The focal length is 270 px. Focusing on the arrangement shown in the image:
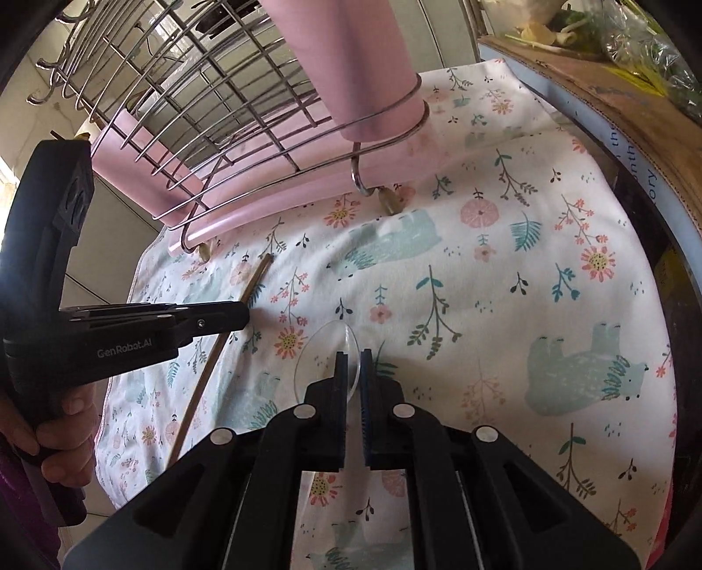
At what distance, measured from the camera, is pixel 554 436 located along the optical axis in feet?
0.242

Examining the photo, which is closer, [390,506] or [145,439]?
[390,506]

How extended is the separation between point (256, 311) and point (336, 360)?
0.275 feet

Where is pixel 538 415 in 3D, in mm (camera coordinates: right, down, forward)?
(75, 51, 82)

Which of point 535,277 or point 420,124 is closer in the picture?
point 535,277

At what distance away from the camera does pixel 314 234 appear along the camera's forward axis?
0.179 meters

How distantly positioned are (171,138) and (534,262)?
4.344 ft

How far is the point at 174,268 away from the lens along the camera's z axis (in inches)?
10.28

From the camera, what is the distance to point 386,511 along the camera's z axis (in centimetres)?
8.5

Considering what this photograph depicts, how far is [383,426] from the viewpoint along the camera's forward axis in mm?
74

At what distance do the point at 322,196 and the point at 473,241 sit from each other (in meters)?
0.094

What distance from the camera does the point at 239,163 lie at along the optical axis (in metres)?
0.218

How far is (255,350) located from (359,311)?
7.2 cm

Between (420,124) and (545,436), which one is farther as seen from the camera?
(420,124)

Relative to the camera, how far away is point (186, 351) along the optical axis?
0.191 m

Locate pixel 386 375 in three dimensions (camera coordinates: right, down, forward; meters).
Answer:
(0.016, 0.040, 0.120)

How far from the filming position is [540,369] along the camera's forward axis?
0.090 meters
